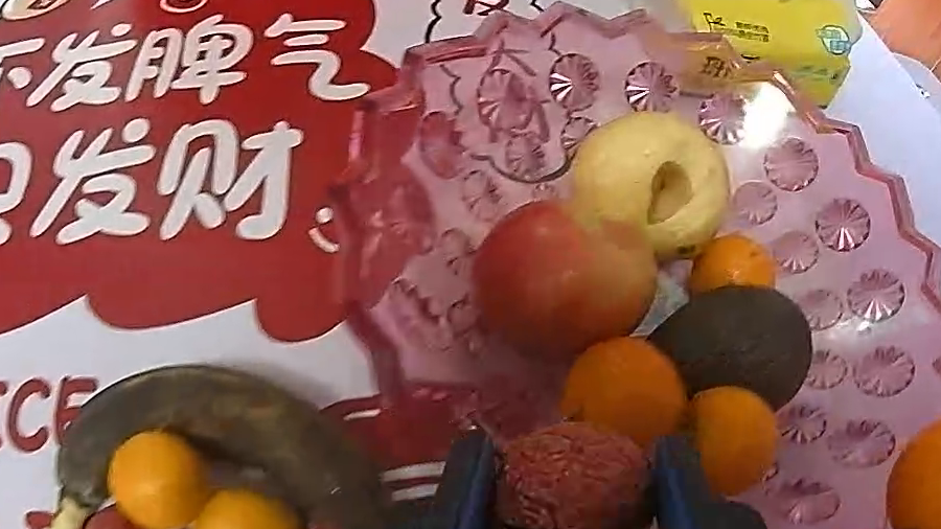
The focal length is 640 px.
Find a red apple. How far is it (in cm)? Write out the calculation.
Position in the image: (558, 285)
Opposite edges: (475, 257), (648, 309)
Apparent size = sqrt((648 - 475)^2 + (309 - 257)^2) = 181 px
True size ≈ 6.6 cm
Distance = focal length * true size / apparent size = 640 * 6.6 / 181 = 23.3 cm
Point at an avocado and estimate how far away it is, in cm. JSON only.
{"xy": [727, 338], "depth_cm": 23.6}
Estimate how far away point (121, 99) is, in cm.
28.2
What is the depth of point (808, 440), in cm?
25.0
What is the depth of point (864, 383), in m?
0.265
